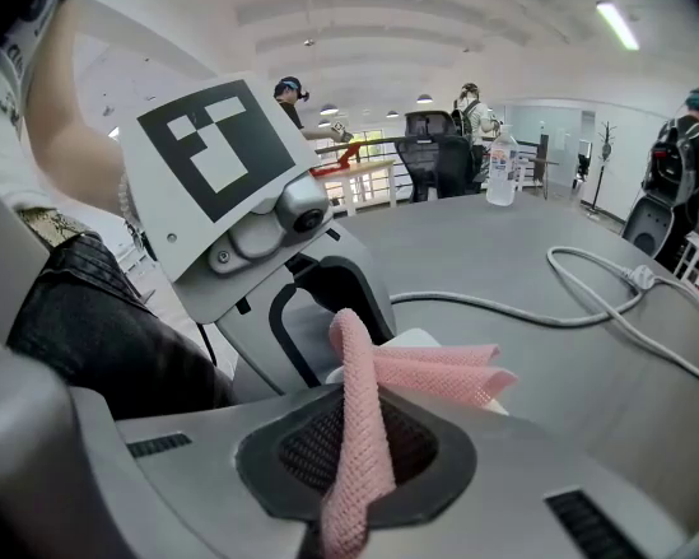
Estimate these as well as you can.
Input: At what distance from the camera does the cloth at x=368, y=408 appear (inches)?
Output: 3.0
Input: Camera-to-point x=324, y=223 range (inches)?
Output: 4.7
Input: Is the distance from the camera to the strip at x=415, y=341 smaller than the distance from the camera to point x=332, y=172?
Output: Yes
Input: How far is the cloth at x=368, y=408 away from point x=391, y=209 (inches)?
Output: 18.8
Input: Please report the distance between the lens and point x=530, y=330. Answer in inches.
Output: 5.4
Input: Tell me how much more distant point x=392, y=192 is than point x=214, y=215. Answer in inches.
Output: 77.5
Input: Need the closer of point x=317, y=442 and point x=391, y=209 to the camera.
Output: point x=317, y=442
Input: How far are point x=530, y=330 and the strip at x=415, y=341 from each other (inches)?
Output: 5.0
